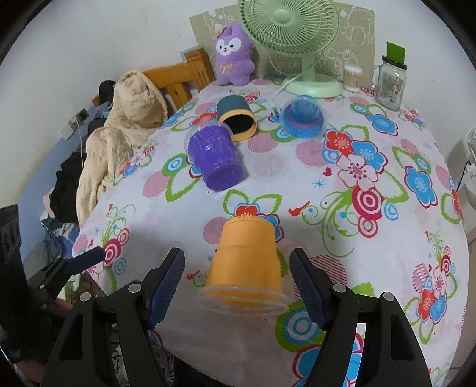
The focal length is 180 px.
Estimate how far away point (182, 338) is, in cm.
15.6
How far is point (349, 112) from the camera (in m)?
0.31
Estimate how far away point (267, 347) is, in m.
0.14
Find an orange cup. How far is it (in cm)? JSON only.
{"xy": [245, 268], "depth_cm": 13.0}
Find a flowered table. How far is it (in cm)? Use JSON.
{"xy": [387, 167], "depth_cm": 21.7}
